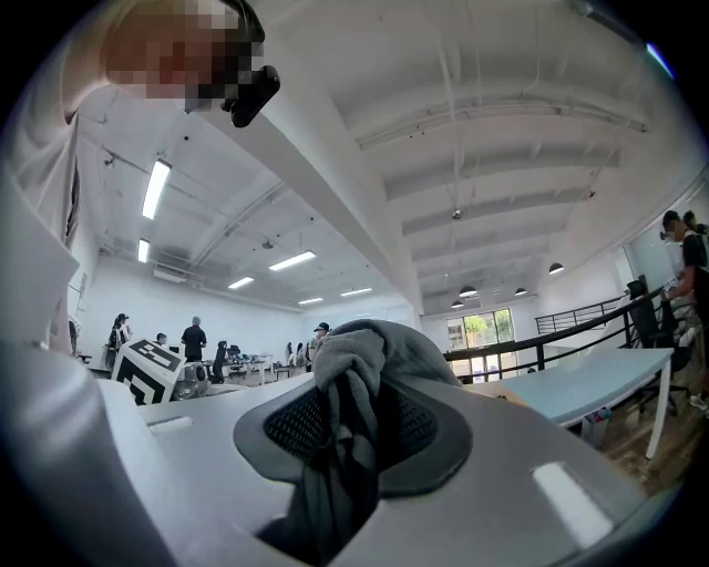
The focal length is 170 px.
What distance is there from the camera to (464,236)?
4.21 m

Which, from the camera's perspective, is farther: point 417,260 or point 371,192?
point 417,260

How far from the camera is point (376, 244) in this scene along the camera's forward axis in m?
1.70

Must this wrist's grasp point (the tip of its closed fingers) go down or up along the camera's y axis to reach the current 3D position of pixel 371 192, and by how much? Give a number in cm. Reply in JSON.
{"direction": "up", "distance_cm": 123.2}

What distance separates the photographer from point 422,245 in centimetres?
472.9

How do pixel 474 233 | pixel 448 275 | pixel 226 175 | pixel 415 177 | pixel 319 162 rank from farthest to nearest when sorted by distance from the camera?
pixel 448 275 → pixel 474 233 → pixel 415 177 → pixel 226 175 → pixel 319 162

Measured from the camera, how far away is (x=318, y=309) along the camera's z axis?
710.5 centimetres

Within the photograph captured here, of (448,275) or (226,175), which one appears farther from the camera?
(448,275)

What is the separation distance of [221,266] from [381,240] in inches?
211.56

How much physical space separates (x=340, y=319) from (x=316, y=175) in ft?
20.13

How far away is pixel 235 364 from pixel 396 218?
4.64 meters

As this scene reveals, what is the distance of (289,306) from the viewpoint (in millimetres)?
6772

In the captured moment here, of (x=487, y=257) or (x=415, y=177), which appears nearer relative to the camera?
(x=415, y=177)

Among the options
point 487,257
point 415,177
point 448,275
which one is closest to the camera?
point 415,177

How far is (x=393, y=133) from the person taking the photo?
1561mm

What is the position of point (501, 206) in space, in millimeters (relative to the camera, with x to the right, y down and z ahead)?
(3428, -1846, 2933)

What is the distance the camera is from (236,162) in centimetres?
167.2

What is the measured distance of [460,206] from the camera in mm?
3106

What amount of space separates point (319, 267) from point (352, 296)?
6.484ft

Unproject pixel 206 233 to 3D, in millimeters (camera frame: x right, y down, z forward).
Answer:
(-3171, -1135, 2832)

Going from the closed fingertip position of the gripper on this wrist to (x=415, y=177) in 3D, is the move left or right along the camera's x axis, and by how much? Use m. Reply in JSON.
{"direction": "right", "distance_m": 1.066}

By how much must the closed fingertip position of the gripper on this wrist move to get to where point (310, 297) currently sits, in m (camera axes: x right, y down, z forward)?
(-1.792, 0.433, 6.728)

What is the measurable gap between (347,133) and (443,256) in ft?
14.82

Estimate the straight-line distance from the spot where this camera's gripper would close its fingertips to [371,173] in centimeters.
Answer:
265.3

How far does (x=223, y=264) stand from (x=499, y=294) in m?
10.14

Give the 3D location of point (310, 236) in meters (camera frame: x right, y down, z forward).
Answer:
(-1.036, -1.185, 3.861)

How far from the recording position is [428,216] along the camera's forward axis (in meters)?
3.58
